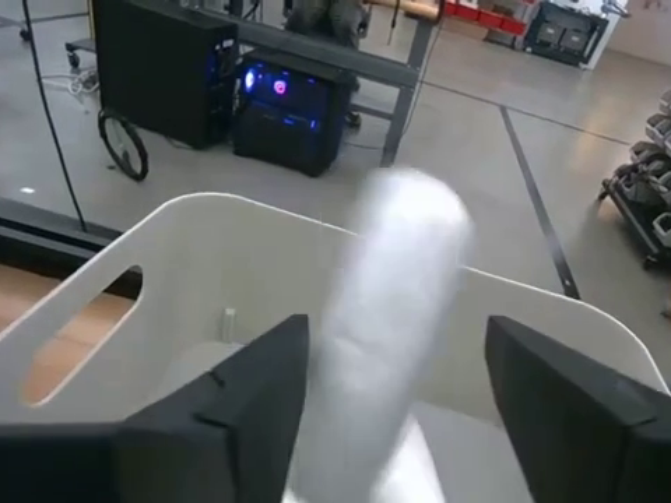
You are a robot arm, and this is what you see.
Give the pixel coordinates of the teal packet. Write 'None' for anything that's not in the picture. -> None
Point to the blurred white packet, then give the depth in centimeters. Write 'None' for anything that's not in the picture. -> (387, 322), 11 centimeters
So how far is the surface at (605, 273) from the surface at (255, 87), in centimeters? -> around 189 centimeters
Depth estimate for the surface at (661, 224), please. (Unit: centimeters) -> around 219 centimeters
